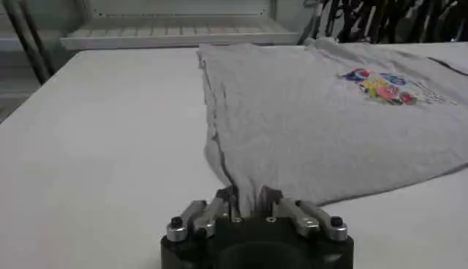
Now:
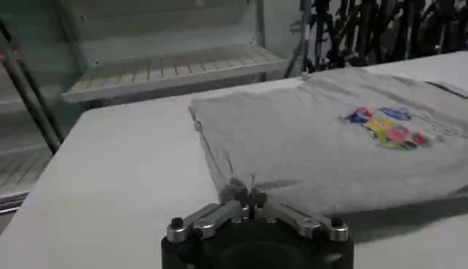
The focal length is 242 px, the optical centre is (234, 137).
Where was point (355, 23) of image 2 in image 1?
[372, 4]
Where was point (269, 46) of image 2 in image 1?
[280, 20]
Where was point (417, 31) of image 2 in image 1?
[435, 22]
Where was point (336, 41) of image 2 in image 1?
[349, 22]
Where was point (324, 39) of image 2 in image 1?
[337, 16]
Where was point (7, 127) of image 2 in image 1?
[3, 70]
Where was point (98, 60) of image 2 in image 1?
[101, 12]
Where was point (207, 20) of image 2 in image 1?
out of view
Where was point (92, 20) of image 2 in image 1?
out of view
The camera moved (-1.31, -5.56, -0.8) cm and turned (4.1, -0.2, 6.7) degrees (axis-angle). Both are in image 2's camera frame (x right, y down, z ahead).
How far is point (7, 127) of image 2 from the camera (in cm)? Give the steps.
Same point in image 1: (3, 70)
Lens distortion: small
Corrected for the turn = (3, 70) rotated by (-4.1, 0.2, -6.7) degrees = (2, 115)
Disparity in y = 115 − 127 = -12 px
Pixels from centre = 115 − 137 = -22 px
Depth = (focal length × move down − pixels from centre × move ahead) ÷ disparity = (242 × (-5.56) − (-22) × (-0.8)) ÷ (-12) = (-1345.52 − 17.6) ÷ (-12) = -1363.12 ÷ (-12) = 113.6 cm
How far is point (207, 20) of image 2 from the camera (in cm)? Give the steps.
Same point in image 1: out of view, so can't triangulate
Depth by eye ≈ 122.6 cm
